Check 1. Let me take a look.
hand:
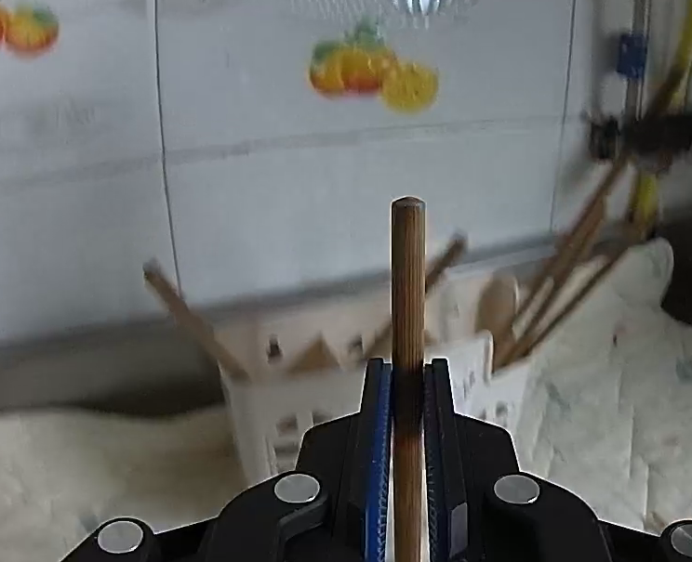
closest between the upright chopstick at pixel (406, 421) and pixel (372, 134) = The upright chopstick at pixel (406, 421)
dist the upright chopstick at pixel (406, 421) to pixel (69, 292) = 314 millimeters
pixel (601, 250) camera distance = 515 millimeters
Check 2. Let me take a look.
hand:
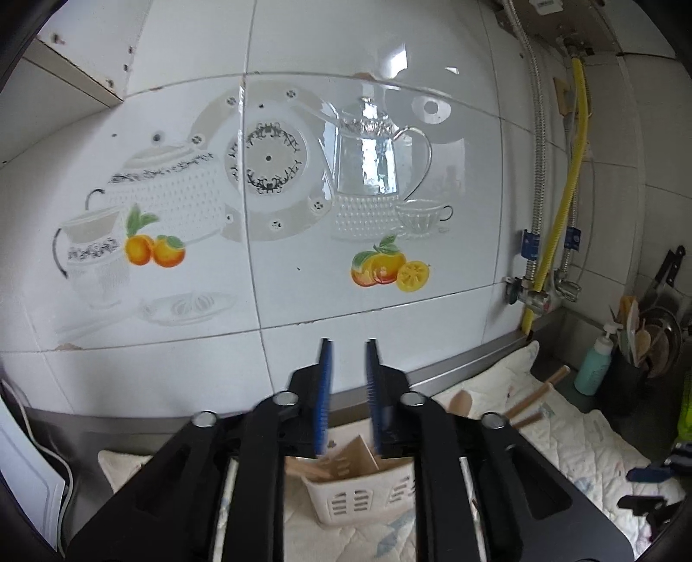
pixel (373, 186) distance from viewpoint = 253 millimeters
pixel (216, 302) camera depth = 232 millimeters
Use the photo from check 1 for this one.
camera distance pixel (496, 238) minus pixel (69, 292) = 127 millimeters
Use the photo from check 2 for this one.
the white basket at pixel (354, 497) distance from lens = 188 millimeters
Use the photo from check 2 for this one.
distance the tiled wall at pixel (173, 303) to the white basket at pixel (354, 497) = 254 millimeters
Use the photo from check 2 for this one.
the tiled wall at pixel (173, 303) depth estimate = 216 millimeters
